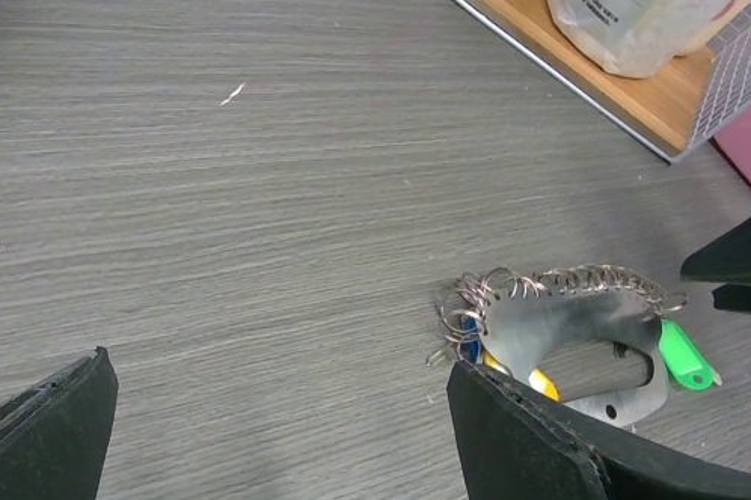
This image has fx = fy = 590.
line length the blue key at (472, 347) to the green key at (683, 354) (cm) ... 15
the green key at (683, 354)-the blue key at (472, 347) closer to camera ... blue key
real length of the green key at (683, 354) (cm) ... 4
